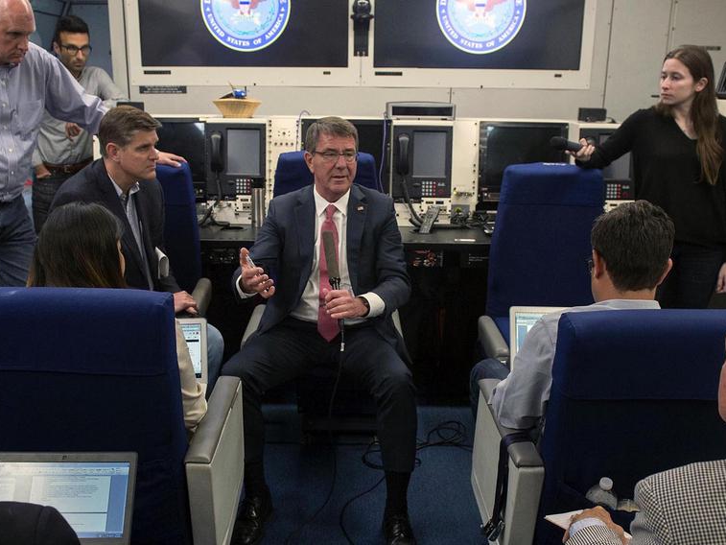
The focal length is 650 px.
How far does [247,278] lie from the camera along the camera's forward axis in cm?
218

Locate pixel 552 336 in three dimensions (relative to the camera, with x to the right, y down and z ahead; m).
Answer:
(0.43, 0.15, 1.51)

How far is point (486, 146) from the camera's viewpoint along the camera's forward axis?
3212 millimetres

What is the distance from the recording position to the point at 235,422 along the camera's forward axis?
73.3 inches

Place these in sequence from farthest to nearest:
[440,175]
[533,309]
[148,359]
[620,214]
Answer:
[440,175] > [533,309] > [620,214] > [148,359]

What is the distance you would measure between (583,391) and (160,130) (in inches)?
97.1

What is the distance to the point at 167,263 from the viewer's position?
8.18 ft

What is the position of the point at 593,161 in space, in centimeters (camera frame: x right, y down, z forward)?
(89, -43, 257)

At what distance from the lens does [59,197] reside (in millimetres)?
2234

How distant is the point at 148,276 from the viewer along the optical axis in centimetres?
239

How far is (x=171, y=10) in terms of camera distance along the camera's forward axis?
3.84 m

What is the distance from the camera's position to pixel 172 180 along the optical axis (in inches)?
105

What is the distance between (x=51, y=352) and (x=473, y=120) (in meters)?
2.46

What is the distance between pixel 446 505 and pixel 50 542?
5.82 feet

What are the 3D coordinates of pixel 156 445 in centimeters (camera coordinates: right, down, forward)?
(-45, 37, 139)

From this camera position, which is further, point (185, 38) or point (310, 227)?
point (185, 38)

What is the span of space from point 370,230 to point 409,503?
99cm

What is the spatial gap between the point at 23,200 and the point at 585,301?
7.46 ft

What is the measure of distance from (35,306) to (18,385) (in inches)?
7.9

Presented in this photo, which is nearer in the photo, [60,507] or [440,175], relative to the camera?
[60,507]

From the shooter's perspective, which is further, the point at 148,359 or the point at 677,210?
the point at 677,210

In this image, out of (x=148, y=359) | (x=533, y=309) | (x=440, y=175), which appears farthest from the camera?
(x=440, y=175)

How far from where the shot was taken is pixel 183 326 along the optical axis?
2030 millimetres
